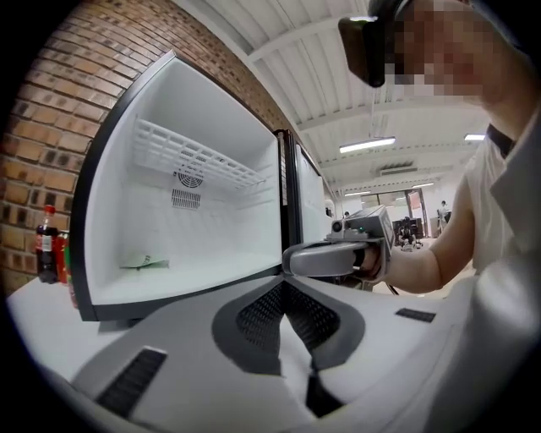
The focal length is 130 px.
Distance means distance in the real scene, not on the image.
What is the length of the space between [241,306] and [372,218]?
0.583ft

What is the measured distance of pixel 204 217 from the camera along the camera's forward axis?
352mm

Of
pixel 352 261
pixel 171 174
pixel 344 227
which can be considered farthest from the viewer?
pixel 171 174

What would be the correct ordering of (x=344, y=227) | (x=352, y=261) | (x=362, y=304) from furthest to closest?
1. (x=344, y=227)
2. (x=352, y=261)
3. (x=362, y=304)

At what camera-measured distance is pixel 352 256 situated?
12.2cm

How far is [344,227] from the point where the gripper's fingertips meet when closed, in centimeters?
12.4

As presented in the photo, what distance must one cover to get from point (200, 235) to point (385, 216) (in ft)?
1.40

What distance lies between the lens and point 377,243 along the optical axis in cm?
14.1

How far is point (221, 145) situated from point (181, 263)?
35.8 centimetres

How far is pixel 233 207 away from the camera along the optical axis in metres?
0.42

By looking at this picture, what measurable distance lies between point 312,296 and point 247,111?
0.40 m

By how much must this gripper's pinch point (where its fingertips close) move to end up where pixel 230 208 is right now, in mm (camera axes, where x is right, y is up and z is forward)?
(-180, 76, 307)

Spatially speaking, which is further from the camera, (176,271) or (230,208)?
(230,208)

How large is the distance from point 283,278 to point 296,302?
2.1cm

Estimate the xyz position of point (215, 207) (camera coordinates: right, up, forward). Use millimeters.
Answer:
(-207, 24, 381)

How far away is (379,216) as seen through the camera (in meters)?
0.14

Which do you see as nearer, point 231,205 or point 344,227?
point 344,227

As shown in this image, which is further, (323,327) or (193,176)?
(193,176)

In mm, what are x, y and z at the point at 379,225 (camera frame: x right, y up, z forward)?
(129, -13, 145)

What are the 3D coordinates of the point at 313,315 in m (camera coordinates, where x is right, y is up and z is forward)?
(0.020, -0.064, 0.068)

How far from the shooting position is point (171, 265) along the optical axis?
25.1cm

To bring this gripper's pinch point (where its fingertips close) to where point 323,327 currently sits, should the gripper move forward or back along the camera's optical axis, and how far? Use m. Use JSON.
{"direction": "back", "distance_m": 0.051}

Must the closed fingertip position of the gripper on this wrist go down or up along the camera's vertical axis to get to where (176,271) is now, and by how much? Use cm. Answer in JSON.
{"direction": "down", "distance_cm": 8.7}

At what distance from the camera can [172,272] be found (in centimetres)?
24.7

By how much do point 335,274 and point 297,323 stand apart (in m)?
0.06

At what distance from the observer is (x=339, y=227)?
0.635 feet

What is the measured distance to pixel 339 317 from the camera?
4.8 centimetres
